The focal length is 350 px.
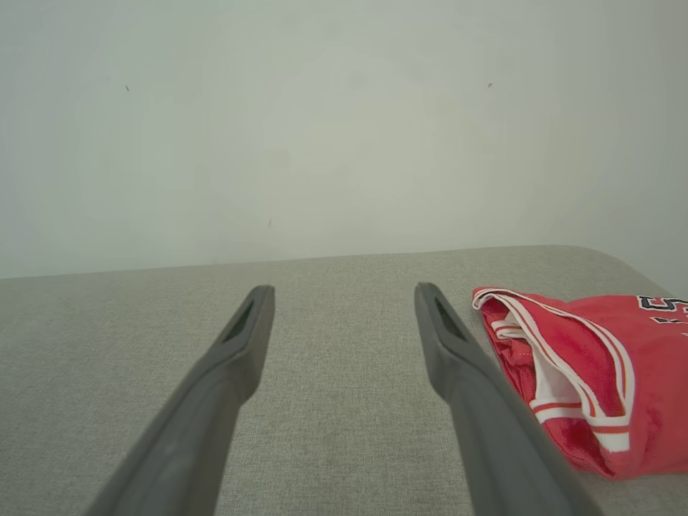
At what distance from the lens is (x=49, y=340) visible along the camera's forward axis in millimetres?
340

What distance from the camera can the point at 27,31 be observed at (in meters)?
0.55

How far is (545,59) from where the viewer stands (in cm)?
52.9

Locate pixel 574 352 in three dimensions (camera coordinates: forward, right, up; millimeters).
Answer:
(229, 159, -65)

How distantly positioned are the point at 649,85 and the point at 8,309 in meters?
0.95

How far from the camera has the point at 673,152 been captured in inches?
22.20

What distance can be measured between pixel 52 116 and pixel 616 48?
2.971ft

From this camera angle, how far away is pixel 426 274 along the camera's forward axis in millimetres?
401

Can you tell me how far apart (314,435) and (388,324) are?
4.95 inches

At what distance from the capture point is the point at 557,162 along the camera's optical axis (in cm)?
58.4

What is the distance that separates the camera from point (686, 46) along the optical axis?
50.7cm

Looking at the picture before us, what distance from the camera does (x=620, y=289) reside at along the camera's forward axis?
35.4 centimetres

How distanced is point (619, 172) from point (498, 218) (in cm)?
21.2

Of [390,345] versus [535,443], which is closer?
[535,443]

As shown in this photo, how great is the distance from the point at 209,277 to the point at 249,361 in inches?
15.37

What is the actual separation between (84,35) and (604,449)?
2.583 feet

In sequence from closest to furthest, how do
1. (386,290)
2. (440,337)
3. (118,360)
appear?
(440,337) < (118,360) < (386,290)

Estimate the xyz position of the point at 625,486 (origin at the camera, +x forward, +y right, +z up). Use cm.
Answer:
(17.4, 15.8, -12.8)

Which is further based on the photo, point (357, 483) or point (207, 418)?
point (357, 483)

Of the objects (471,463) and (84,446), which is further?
(84,446)

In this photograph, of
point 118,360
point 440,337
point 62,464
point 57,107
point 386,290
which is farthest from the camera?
point 57,107

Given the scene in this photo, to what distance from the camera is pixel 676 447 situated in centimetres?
17.3

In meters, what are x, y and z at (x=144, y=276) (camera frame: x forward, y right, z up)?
(0.468, -0.265, -0.025)
